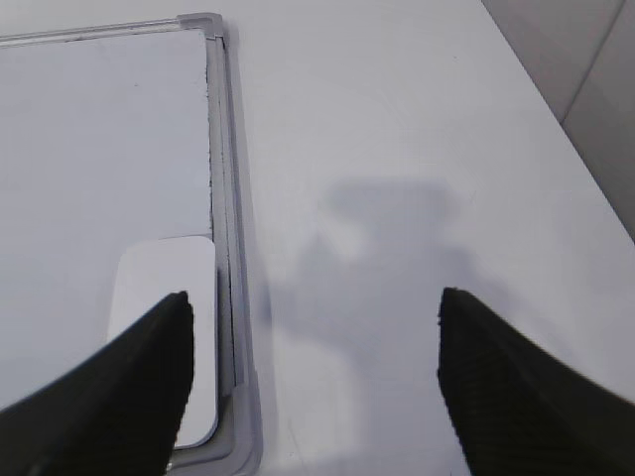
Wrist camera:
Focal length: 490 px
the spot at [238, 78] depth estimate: 0.485 m
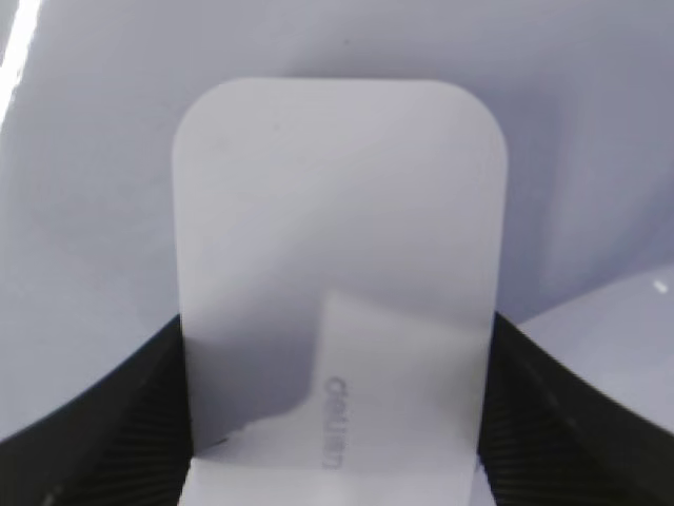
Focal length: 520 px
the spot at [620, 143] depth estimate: 0.122 m
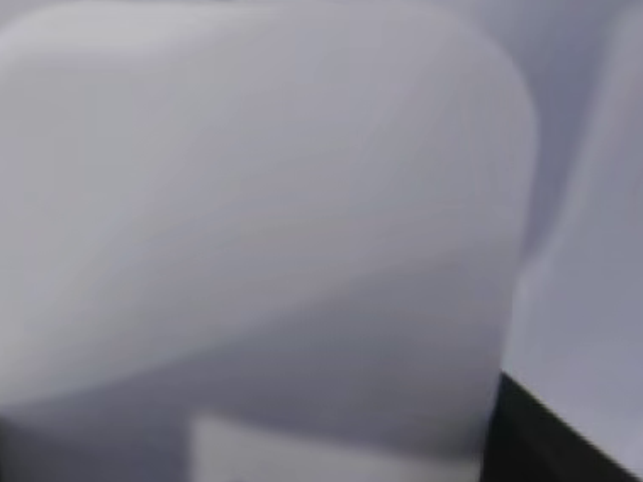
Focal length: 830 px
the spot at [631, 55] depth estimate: 0.213 m
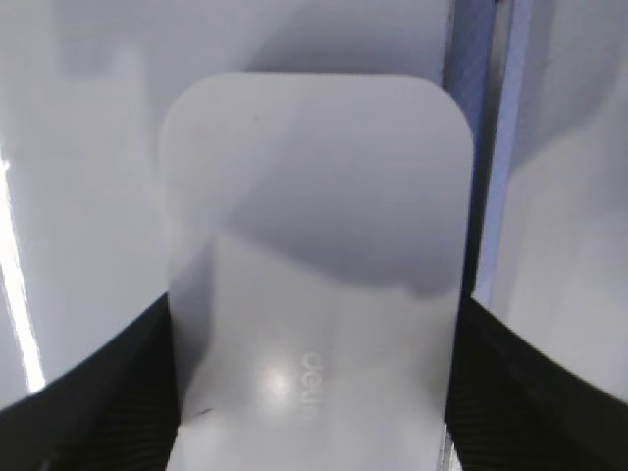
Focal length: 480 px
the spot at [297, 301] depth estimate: 0.099 m
